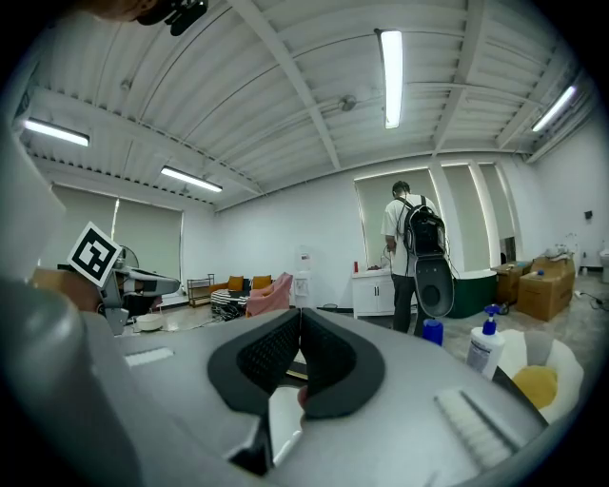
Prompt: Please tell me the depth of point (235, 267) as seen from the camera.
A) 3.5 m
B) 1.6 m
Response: A)

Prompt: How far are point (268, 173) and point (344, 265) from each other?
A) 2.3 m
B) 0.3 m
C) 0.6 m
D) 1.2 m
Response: A)

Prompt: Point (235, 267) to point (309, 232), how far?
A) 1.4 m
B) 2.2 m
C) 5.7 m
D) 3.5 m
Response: B)

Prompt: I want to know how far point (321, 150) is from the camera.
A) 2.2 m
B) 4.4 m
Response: A)

